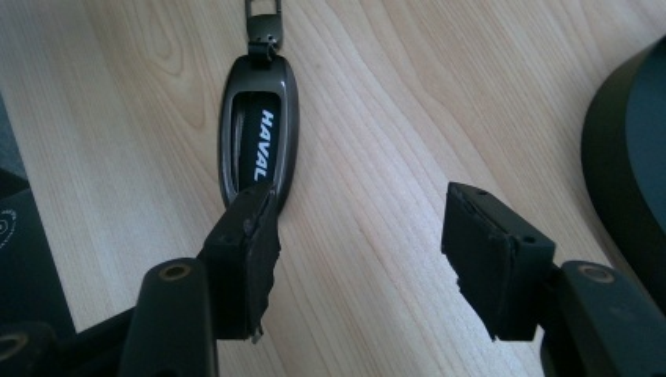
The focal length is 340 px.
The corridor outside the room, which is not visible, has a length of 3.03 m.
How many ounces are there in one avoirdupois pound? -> There are 16 ounces in one avoirdupois pound.
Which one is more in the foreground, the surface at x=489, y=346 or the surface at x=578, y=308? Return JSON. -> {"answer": "surface at x=578, y=308"}
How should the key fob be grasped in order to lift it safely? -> Gently, by its two long sides.
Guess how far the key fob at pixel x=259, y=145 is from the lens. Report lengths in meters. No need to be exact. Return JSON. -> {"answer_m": 0.18}
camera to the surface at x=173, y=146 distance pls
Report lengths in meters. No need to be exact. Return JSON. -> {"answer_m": 0.19}
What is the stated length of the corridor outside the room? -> 3.03 m
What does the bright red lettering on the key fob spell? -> The lettering on the key fob is white rather than red, and it spells HAVAL.
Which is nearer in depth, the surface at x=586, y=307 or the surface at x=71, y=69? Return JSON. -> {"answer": "surface at x=586, y=307"}
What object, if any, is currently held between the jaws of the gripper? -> Nothing; the jaws are empty.
